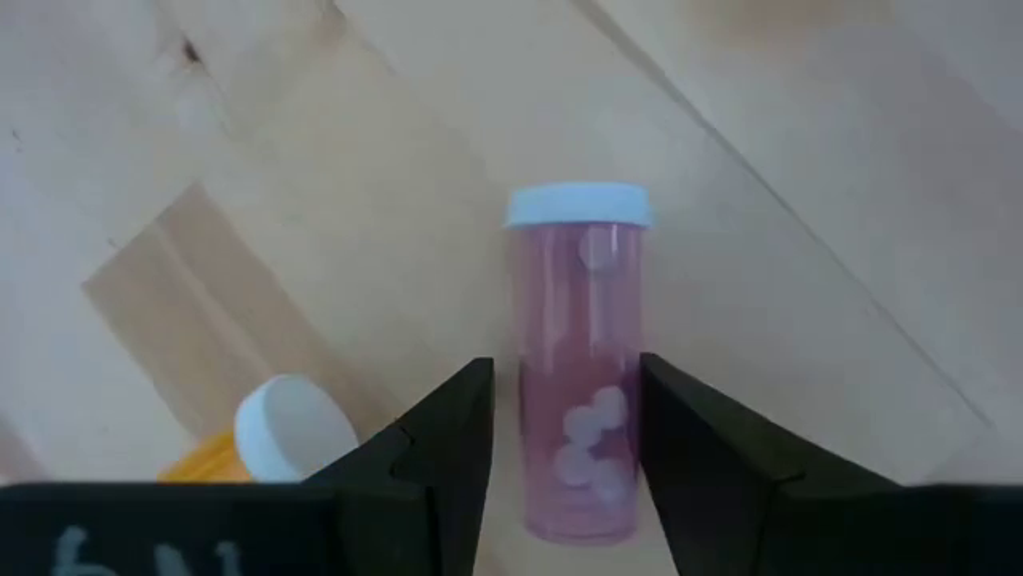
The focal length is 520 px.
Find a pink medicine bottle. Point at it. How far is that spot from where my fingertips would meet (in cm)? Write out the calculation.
Where the fingertips would meet: pixel (567, 379), depth ≈ 10.9 cm
Pink medicine bottle: pixel (577, 223), depth ≈ 9.0 cm
Forward = object depth − fingertip depth = 9.0 − 10.9 = -1.9 cm
Right of the fingertips ≈ 0.0 cm
Down from the fingertips ≈ -3.0 cm
Straight-line distance = √(forward² + right² + down²) = √((-1.9)² + 0.0² + (-3.0)²) = 3.6 cm
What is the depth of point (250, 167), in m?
0.11
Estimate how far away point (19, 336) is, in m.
0.12
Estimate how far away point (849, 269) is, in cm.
9.8
